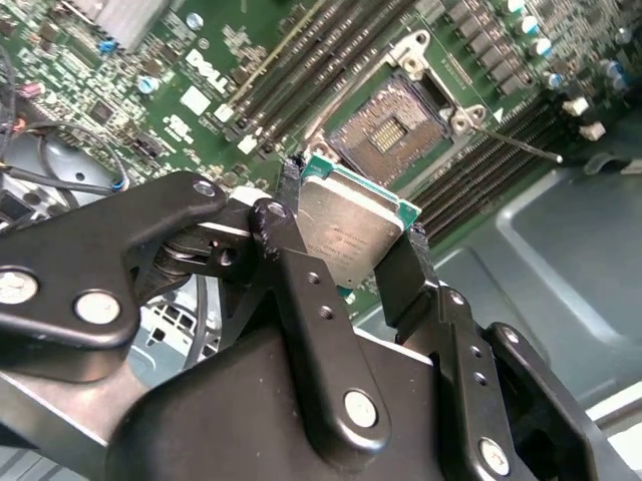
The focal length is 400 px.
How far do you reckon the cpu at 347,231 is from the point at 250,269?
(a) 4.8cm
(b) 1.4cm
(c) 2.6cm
a
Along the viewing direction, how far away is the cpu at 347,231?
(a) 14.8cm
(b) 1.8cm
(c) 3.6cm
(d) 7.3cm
a
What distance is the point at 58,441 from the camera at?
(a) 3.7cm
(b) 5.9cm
b
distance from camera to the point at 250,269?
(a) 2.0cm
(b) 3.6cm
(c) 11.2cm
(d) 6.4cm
c
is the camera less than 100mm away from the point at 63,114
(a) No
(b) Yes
a
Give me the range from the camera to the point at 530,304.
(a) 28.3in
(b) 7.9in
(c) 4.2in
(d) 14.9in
b
